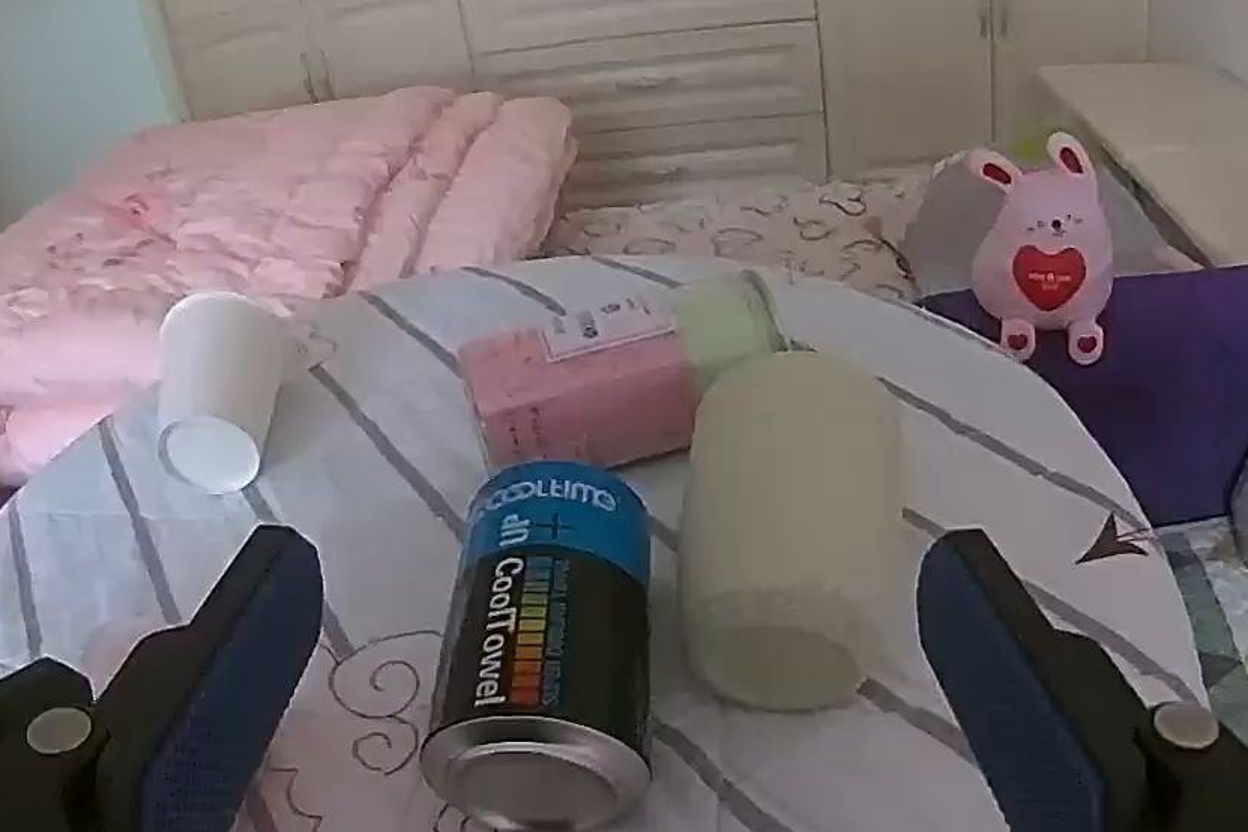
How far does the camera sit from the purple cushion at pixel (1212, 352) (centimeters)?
62.6
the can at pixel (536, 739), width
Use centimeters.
5.8
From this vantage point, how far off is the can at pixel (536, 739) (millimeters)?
218
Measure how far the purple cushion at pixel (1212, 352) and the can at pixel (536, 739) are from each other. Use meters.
0.645
